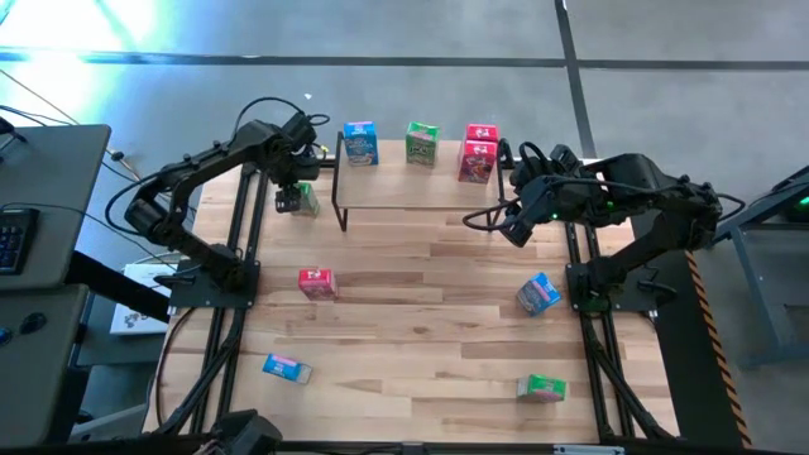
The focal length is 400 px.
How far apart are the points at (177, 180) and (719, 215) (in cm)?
86.3
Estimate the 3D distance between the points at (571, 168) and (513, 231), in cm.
15.0
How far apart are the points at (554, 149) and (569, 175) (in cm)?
5.0
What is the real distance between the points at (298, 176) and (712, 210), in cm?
79.0
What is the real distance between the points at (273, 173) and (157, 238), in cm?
28.9
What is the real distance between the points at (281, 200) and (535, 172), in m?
0.587
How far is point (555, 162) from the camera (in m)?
0.660
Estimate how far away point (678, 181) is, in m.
0.568
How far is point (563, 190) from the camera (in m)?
0.512
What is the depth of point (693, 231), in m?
0.640
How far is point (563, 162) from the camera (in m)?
0.659
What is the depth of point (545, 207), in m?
0.530
